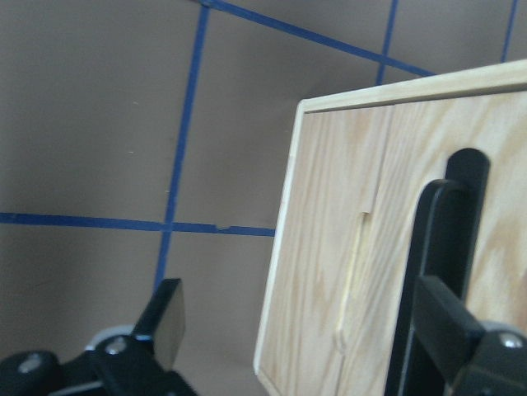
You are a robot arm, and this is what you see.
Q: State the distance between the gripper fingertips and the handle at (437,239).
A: ~108 mm
